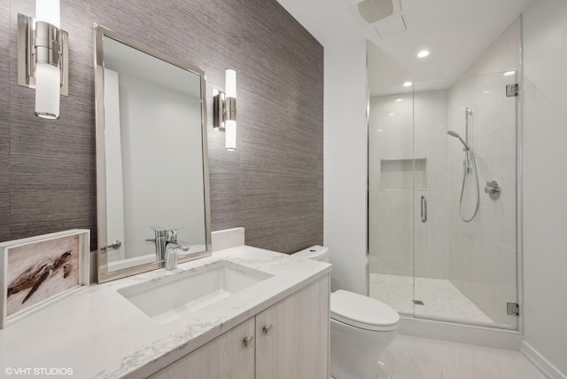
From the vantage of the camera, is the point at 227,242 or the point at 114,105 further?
the point at 227,242

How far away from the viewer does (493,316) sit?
2.07 m

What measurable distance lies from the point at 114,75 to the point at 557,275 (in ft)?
8.37

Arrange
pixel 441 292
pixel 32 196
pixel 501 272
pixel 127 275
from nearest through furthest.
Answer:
pixel 32 196
pixel 127 275
pixel 501 272
pixel 441 292

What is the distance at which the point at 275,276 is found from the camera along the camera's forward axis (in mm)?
1002

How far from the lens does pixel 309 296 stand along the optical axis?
3.38 ft

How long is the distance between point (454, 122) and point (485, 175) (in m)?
0.57

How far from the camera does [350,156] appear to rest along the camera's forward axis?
2.34 metres

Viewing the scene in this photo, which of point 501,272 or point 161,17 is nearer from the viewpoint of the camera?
point 161,17

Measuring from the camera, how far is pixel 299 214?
6.79 ft

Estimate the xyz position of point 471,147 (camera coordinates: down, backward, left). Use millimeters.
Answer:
(-368, -2354, -1665)

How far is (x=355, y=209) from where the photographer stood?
2305 millimetres

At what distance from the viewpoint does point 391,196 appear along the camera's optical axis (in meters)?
2.62

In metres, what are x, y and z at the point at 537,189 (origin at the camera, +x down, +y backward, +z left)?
(0.00, -1.77, -1.69)

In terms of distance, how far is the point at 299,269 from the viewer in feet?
3.56

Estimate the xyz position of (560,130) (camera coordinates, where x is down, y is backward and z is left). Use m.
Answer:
(-0.35, -1.58, -1.64)

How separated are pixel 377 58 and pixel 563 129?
63.9 inches

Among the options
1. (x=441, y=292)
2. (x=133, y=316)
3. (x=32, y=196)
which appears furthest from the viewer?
(x=441, y=292)

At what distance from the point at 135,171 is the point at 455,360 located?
7.46ft

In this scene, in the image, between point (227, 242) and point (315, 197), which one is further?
point (315, 197)

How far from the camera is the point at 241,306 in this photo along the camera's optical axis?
30.0 inches

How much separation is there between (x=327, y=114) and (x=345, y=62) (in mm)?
474

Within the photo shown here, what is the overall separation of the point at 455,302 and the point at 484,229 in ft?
2.25
